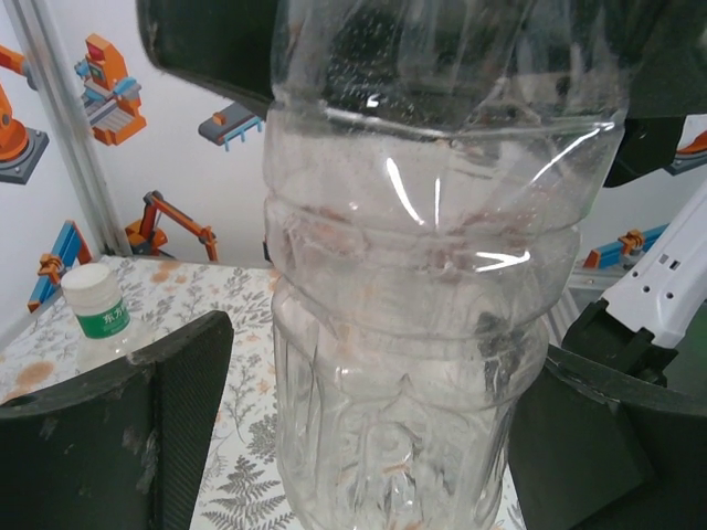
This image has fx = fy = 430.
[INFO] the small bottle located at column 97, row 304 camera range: 0.370 m
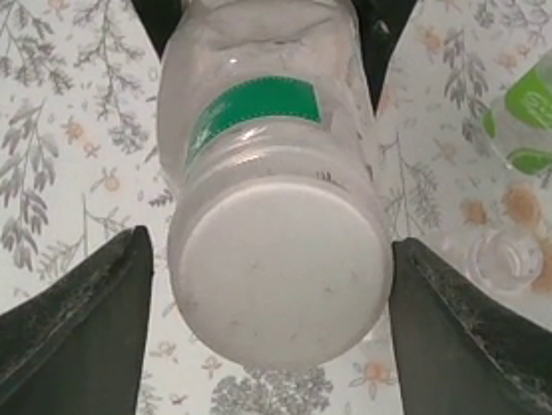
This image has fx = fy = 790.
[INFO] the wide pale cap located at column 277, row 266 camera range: 0.137 m
